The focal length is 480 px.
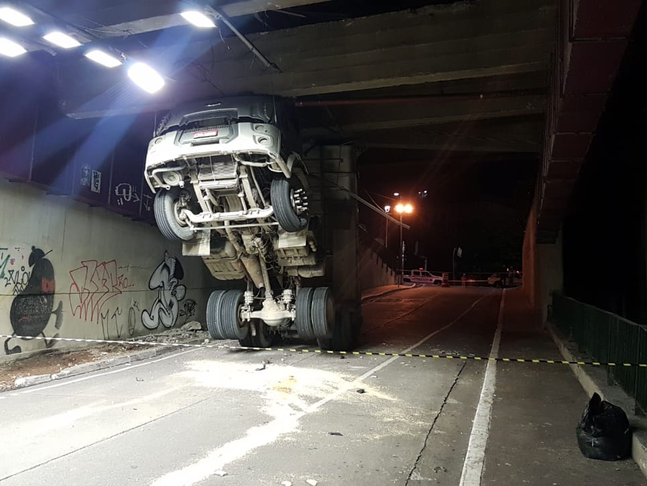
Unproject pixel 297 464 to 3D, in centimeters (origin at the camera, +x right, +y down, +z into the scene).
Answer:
(-24, 206, 452)

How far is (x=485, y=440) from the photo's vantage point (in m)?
5.21

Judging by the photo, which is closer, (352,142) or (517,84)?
(517,84)

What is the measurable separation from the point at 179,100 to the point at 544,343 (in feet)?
34.1

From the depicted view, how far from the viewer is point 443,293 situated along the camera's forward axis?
3123 cm

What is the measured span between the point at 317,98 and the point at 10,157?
6.33 m

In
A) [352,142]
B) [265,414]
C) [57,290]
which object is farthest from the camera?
[352,142]

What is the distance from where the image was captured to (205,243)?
9645 mm

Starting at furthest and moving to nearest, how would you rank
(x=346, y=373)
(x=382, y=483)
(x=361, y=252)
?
(x=361, y=252)
(x=346, y=373)
(x=382, y=483)

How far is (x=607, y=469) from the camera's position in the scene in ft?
14.3

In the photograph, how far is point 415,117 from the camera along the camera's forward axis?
11.5 m

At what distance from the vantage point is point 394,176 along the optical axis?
30.2 meters

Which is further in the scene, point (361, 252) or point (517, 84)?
point (361, 252)

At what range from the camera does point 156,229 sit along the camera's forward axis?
13.8 meters

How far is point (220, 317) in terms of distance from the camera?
34.9 feet

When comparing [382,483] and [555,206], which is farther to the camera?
[555,206]

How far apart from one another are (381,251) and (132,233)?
26.4 metres

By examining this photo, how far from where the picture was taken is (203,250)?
31.7 ft

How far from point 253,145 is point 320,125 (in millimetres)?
4387

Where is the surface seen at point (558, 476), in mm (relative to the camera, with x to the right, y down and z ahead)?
(2064, 2051, 4229)

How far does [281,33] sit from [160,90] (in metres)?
2.68

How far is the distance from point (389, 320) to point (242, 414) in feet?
40.0

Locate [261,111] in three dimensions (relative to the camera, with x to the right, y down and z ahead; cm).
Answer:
(-112, -237, 871)
